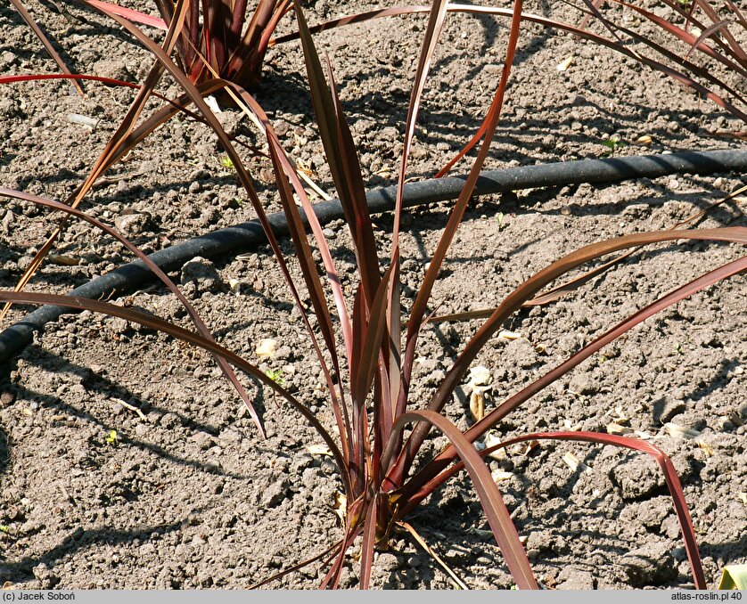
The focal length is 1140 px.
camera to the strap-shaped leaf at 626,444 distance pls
35.3 inches
